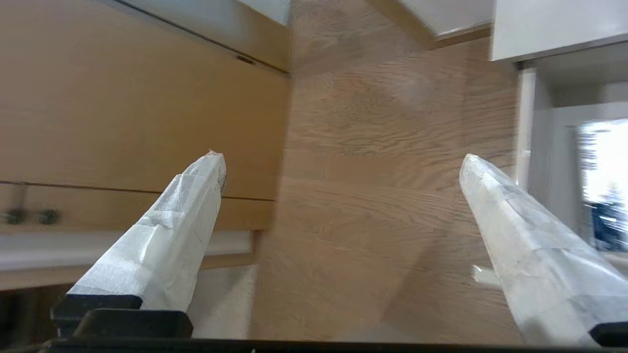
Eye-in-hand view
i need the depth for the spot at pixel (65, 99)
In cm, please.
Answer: 118.4
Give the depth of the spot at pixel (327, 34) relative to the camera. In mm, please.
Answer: 1551
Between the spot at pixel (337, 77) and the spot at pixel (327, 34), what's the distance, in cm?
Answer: 25.9
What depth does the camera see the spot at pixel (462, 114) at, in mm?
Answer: 1050
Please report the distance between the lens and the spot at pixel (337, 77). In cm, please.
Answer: 146.7
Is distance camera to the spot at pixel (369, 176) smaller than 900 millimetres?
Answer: No.
